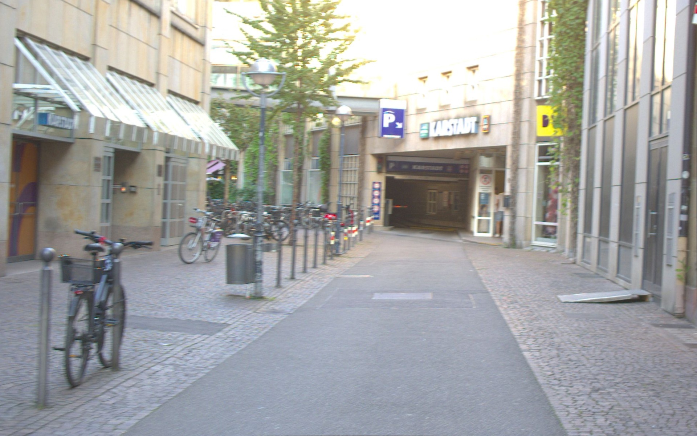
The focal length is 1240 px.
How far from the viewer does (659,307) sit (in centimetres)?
1788

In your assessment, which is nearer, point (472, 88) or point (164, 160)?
point (164, 160)

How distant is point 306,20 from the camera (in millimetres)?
37105

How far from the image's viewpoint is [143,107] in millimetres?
24518

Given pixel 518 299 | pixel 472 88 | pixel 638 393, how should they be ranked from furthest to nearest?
1. pixel 472 88
2. pixel 518 299
3. pixel 638 393

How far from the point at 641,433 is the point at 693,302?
7965 mm

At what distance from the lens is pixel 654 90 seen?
64.6 feet

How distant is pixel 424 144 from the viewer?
48237 millimetres

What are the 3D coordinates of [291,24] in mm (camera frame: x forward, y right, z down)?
(37172, -1639, -5604)

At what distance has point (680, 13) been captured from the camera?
17969 millimetres

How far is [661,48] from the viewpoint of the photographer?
753 inches

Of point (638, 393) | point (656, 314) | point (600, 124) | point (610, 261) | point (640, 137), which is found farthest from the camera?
point (600, 124)

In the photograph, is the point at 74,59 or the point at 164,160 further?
the point at 164,160

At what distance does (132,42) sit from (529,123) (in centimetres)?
1662

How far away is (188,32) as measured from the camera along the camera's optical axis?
3092 cm

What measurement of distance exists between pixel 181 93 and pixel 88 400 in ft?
73.5

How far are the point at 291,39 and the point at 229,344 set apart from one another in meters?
24.5

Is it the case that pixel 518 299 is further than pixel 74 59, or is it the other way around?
pixel 74 59

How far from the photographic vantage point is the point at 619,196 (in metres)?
24.0

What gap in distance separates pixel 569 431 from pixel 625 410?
40.5 inches

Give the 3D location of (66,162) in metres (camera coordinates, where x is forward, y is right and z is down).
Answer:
(23.87, -5.36, -0.97)

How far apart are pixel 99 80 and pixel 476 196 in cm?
3494

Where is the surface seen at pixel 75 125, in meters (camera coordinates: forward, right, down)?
(22.84, -4.98, -1.60)
